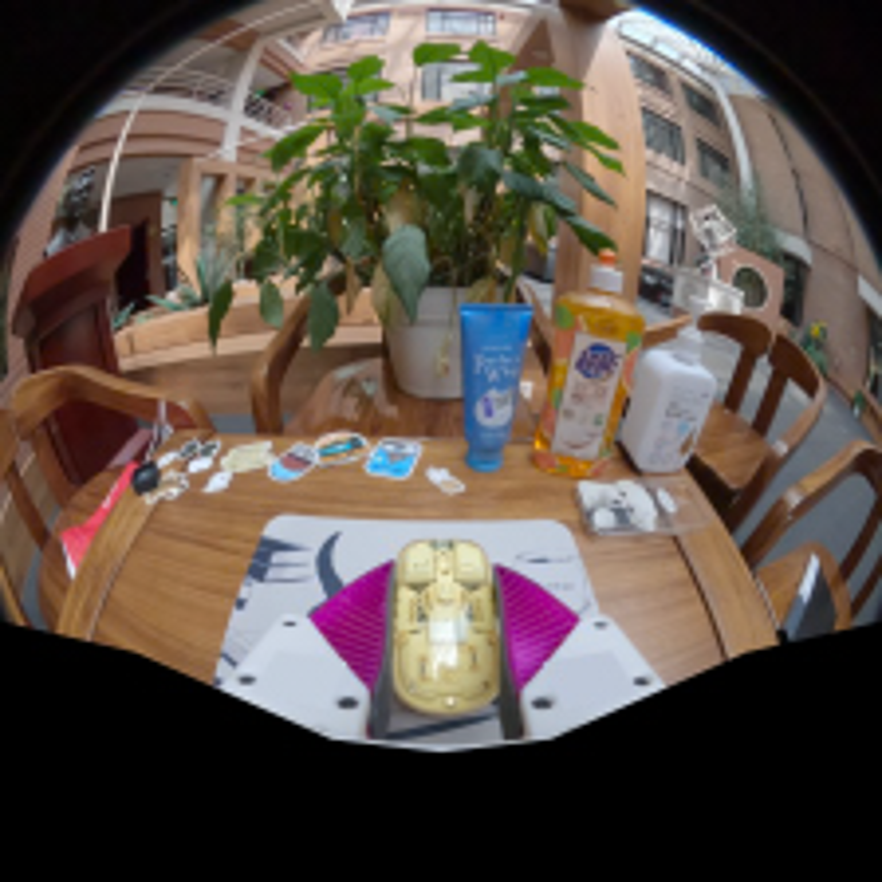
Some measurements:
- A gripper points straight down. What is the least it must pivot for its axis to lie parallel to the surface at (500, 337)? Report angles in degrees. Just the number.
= 6
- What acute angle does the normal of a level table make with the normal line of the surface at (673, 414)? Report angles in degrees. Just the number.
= 89
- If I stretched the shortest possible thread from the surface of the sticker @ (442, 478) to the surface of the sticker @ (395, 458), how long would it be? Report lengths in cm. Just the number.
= 1.7
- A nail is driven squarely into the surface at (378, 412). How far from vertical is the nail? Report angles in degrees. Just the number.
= 4
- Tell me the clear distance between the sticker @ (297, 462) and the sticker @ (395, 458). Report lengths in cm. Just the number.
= 5.6
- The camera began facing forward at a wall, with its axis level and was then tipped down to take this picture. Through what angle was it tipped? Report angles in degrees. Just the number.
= 35
